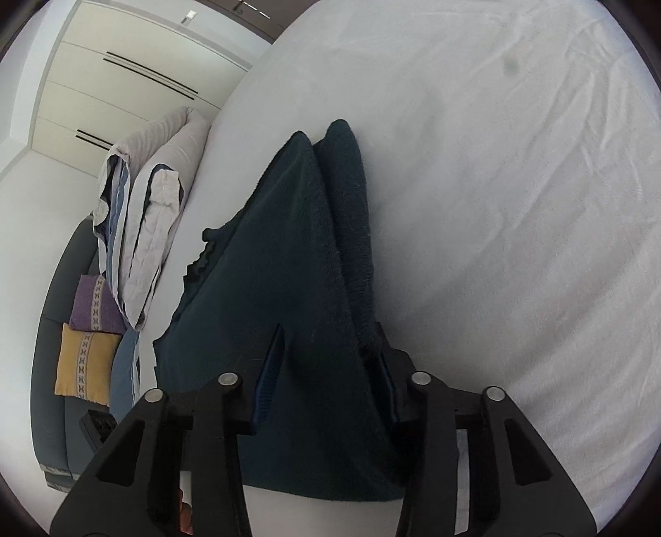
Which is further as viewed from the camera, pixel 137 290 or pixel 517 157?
pixel 137 290

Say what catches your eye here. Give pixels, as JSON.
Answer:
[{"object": "sweater", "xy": [298, 264]}, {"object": "white wardrobe", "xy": [123, 74]}]

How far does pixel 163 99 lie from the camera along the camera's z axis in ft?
5.066

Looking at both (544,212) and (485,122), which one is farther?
(485,122)

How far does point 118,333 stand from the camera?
1131 mm

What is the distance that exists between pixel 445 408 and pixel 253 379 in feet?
0.211

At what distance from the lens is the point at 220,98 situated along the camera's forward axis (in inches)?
71.78

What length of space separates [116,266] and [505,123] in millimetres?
902

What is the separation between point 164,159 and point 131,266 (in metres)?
0.328

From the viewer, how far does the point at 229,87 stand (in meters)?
1.794

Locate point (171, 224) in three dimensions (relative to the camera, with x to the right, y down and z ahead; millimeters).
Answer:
(-407, -132, 576)

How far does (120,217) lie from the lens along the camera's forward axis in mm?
522

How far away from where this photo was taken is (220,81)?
1.717m

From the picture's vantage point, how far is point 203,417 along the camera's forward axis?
0.196ft

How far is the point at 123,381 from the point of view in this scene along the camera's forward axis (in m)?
0.801

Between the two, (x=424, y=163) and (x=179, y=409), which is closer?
(x=179, y=409)

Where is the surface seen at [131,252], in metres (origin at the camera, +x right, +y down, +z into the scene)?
(-0.559, -0.066, 0.577)

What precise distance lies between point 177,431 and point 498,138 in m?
0.174
